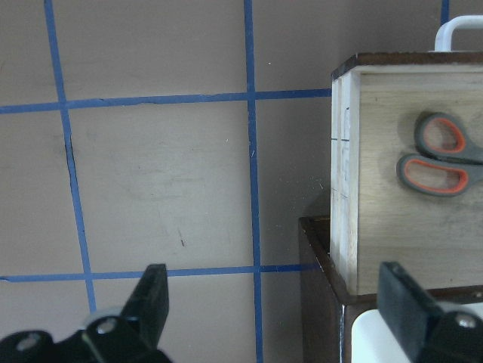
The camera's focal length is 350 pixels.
Ignoring sideways offset, the scissors are ahead of the fingertips along the tool axis by 0.19 meters.
Seen from the hand camera, aiming at the scissors calls for a shift up.
Compared with the jaws, the scissors are off to the right.
